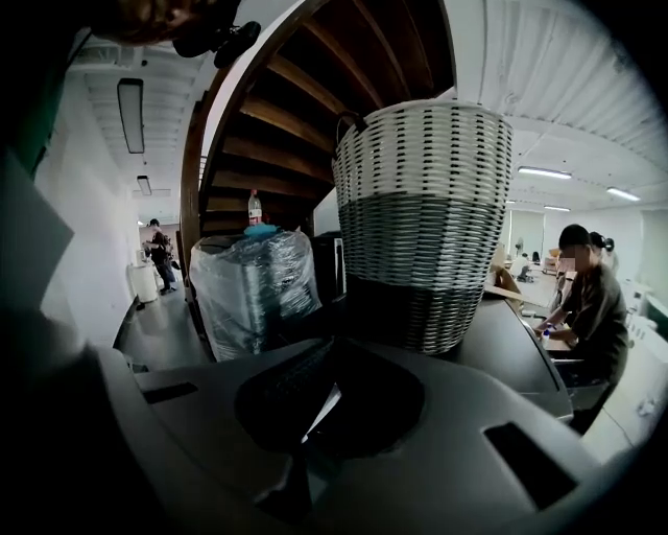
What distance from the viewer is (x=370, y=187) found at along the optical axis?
242 mm

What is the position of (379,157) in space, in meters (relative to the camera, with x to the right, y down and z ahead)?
(0.070, -0.162, 0.212)

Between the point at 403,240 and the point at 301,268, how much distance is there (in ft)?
2.052

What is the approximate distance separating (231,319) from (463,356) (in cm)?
79.8

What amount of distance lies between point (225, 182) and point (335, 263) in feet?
3.601

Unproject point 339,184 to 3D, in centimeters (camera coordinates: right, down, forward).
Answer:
(1.3, -17.9, 33.8)

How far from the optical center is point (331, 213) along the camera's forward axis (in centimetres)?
197.6

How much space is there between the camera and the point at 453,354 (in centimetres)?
25.3

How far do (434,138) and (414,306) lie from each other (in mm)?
263

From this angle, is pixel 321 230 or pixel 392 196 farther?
pixel 321 230

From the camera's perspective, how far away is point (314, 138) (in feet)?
3.549

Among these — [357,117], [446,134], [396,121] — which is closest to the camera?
[446,134]

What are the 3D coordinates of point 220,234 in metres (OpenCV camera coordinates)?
(-1.163, -0.291, 1.410)

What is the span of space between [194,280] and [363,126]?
1.002m

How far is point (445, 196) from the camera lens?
18.3 cm

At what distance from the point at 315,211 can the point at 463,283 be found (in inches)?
88.02

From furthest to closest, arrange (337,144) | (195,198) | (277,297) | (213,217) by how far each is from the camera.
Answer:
1. (213,217)
2. (195,198)
3. (277,297)
4. (337,144)

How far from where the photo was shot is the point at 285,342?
1.091ft

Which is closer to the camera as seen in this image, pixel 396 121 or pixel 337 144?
pixel 396 121

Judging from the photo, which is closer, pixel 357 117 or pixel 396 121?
pixel 396 121

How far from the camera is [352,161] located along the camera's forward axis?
0.258 meters

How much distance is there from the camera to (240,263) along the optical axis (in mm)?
564

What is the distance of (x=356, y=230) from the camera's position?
0.988 ft
